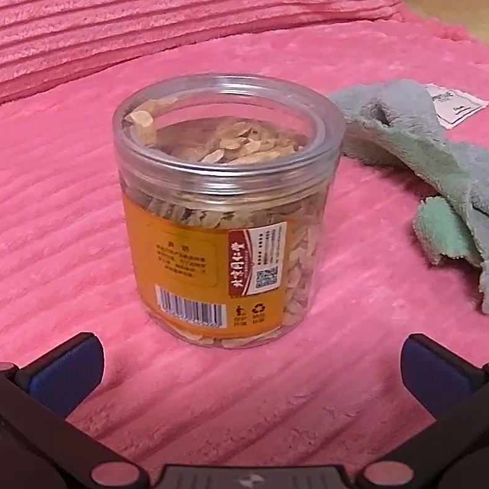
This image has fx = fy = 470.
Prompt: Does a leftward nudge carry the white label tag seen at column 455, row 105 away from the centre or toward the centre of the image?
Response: Toward the centre.

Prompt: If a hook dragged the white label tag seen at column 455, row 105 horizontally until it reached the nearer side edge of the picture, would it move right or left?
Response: Right.

